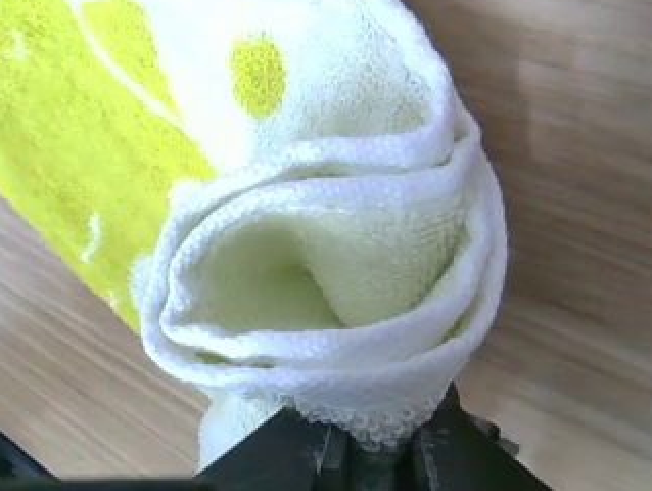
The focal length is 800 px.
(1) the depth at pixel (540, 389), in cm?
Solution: 14.2 cm
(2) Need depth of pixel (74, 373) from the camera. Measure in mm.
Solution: 306 mm
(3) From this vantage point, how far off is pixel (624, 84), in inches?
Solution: 4.1 in
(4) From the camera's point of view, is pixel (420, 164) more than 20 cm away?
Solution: no
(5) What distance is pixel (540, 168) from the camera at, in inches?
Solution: 4.7 in
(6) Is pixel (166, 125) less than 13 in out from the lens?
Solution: yes
